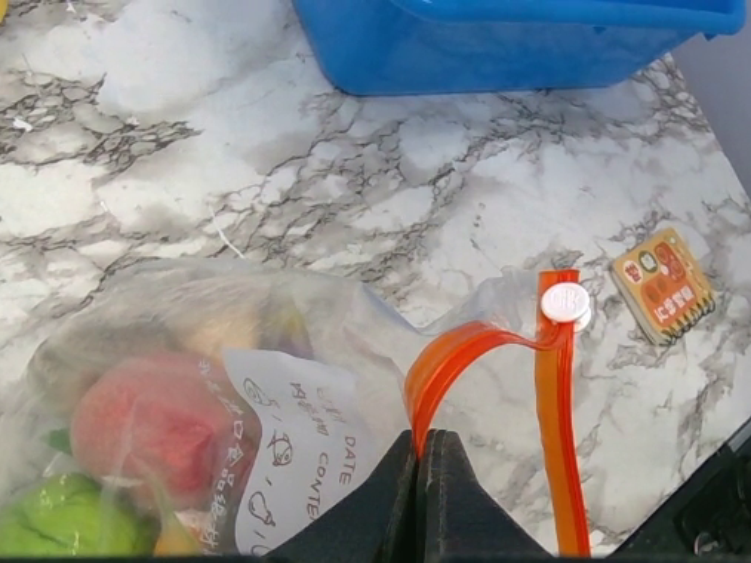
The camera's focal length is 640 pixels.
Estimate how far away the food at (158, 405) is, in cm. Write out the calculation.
Real size ≈ 6.7 cm
Edges: (129, 487), (177, 353)
Size in pixels = √((177 − 129)² + (487 − 353)²) = 142 px
Depth = focal length × real size ÷ size in pixels = 640 × 6.7 ÷ 142 = 30.2 cm
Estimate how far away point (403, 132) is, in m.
0.473
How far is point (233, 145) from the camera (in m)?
0.398
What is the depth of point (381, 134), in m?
0.462
